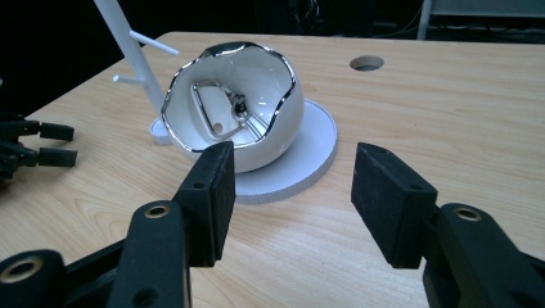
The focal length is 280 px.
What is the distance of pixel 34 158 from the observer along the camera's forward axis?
340 mm

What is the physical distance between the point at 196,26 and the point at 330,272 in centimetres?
139.0

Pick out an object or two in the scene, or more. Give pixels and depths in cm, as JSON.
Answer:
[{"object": "white egg-shaped bowl", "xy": [239, 116], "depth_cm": 31.9}]

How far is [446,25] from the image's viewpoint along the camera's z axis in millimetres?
1665

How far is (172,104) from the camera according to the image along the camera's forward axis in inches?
11.10

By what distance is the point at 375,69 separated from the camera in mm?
431

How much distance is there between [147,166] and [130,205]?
0.200ft

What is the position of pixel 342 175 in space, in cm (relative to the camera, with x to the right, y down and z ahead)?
(7.1, 2.2, 28.0)

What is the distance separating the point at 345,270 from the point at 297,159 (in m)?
0.115

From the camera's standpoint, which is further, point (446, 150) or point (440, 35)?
point (440, 35)

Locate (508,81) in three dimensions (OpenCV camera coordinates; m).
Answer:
(0.283, -0.087, 0.332)

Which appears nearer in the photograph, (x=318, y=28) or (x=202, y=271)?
(x=202, y=271)

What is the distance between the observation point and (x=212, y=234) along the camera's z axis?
0.075 meters

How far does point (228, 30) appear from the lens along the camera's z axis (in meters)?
1.477

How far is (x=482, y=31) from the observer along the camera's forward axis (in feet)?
5.284

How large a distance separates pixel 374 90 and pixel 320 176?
16.4cm

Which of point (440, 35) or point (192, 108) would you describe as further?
point (440, 35)

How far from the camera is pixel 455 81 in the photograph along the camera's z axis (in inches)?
13.81
